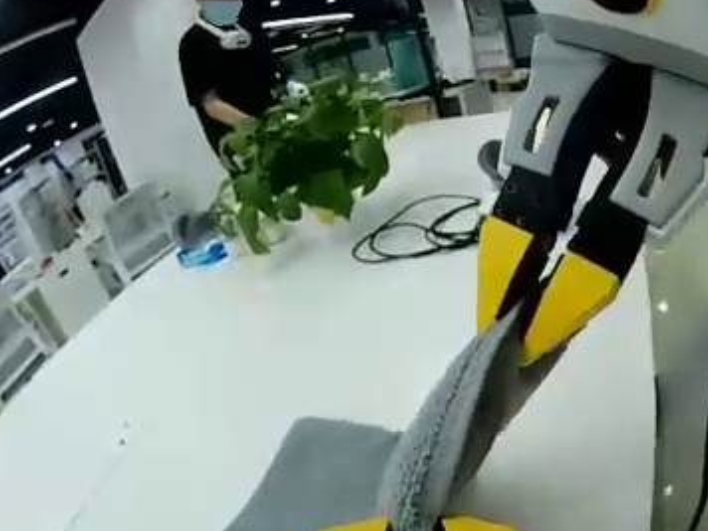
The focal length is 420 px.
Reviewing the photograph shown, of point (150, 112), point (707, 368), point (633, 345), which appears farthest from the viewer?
point (150, 112)

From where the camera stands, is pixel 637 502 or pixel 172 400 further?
pixel 172 400

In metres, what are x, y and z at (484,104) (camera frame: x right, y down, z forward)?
(1.067, -1.440, 3.382)

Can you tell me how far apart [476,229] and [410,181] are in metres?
0.410

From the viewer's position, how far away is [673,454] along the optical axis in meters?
0.238

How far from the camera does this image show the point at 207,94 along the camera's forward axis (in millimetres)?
1514

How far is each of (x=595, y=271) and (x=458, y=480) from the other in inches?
3.37

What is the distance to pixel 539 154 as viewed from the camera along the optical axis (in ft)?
0.494

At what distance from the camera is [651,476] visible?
231 millimetres

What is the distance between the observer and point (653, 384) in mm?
304

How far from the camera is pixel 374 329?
0.522m

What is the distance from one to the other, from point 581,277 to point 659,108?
0.073 m

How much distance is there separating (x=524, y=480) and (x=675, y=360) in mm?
189

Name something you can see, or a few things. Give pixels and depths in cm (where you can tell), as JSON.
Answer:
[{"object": "white bench", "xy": [168, 420], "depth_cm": 49.3}, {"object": "coiled black cable", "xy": [424, 225]}, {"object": "potted plant", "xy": [303, 152], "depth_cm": 70.4}, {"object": "grey towel", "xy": [456, 420], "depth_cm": 11.4}]

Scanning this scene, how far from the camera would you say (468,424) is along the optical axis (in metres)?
0.115

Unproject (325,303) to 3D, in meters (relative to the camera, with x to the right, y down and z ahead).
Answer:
(-0.043, 0.055, 0.621)

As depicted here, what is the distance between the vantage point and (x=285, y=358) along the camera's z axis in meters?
0.529

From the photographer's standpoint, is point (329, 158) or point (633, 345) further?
point (329, 158)
